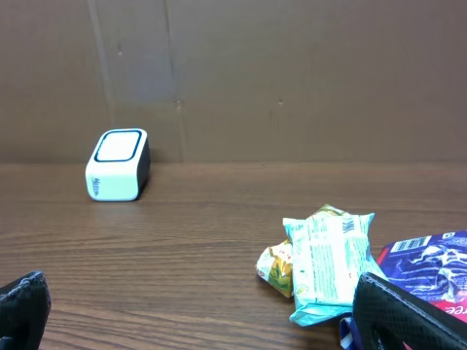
In 3D, how far are the fingertips from the teal packet at (333, 258)? Round it.

About 21 cm straight-line.

